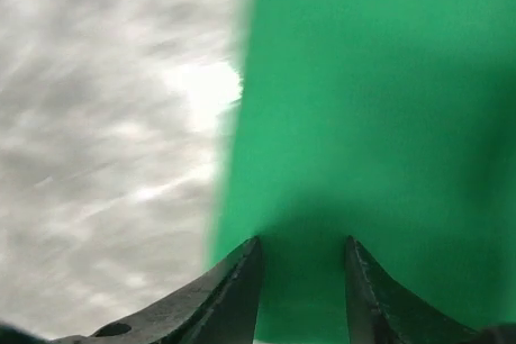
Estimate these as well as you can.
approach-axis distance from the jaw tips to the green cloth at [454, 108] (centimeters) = 2
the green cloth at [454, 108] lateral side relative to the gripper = right
